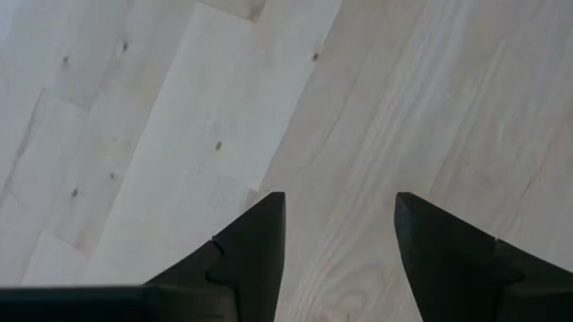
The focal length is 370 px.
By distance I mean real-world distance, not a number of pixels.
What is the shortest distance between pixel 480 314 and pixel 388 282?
0.534 feet

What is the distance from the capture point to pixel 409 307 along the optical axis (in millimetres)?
213

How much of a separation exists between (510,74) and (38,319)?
0.226m

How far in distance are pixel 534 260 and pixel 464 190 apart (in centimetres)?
15.2

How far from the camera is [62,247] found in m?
0.281

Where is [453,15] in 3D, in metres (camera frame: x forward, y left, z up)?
(0.205, -0.096, 0.084)

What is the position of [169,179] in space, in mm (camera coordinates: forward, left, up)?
(256, 78, -13)

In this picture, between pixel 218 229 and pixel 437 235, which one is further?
pixel 218 229

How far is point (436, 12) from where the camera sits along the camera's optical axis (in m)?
0.207

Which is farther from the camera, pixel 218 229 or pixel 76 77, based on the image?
pixel 76 77

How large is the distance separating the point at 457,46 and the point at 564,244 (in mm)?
122

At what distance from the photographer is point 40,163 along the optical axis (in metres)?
0.286

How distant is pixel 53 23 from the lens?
0.283m

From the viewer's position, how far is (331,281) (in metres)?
0.226

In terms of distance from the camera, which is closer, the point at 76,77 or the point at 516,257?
the point at 516,257

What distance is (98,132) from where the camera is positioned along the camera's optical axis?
10.72 inches

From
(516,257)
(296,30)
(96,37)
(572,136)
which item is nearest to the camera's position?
(516,257)

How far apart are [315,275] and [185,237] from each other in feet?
0.295

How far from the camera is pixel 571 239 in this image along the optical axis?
18.9 cm

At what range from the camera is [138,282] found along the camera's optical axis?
0.863 ft

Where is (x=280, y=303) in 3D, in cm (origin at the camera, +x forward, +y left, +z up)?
(23.5, 0.4, -8.8)

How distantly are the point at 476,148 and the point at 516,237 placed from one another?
0.052 m

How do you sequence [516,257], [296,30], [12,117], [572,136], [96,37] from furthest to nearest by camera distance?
[12,117]
[96,37]
[296,30]
[572,136]
[516,257]
